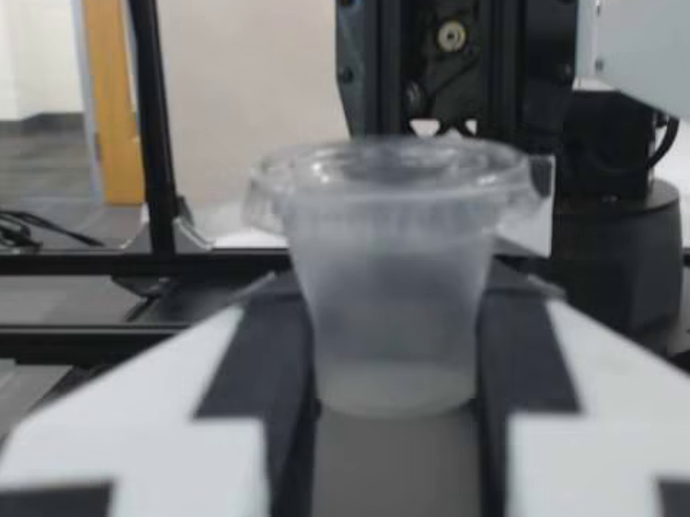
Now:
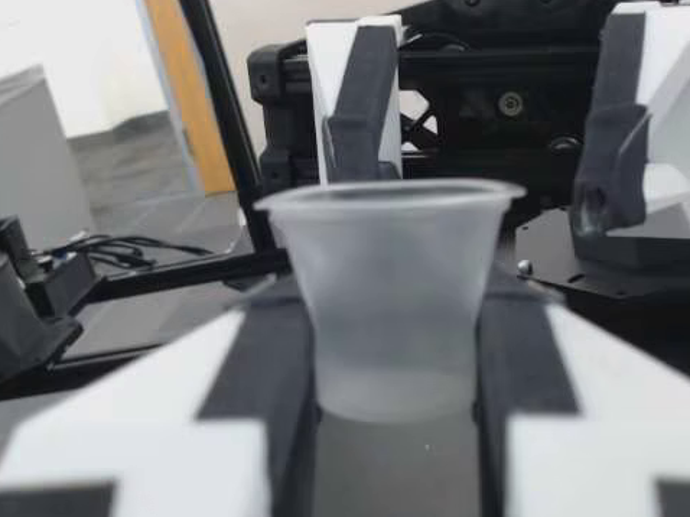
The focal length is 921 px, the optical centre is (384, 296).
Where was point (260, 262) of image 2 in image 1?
[154, 264]
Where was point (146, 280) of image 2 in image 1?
[30, 262]
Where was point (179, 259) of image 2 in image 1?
[69, 246]
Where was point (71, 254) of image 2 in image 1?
out of view
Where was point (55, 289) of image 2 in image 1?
out of view
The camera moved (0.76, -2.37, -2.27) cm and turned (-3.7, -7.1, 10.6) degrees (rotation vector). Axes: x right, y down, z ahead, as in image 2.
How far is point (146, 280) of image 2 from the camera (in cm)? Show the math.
Match in image 1: (30, 262)
Lens distortion: small
Without the rotation = (30, 262) rotated by (3.7, 7.1, -10.6) degrees = (149, 258)
Shift in y = 258 - 280 = -22 px
Pixels from centre = 258 - 296 = -38 px
Depth = (focal length * move down - pixels from centre * move ahead) / shift = (921 * (-2.37) - (-38) * (-2.27)) / (-22) = (-2182.77 - 86.26) / (-22) = -2269.03 / (-22) = 103.1 cm
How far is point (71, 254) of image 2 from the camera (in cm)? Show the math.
Match in image 1: out of view, so can't triangulate
Estimated depth: about 96.1 cm
